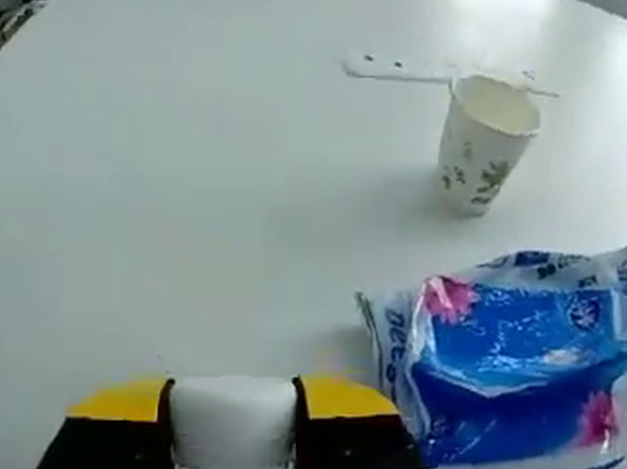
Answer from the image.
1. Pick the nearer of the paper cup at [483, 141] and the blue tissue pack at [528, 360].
blue tissue pack
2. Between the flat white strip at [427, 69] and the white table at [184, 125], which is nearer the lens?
white table
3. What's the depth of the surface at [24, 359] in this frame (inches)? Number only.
7.3
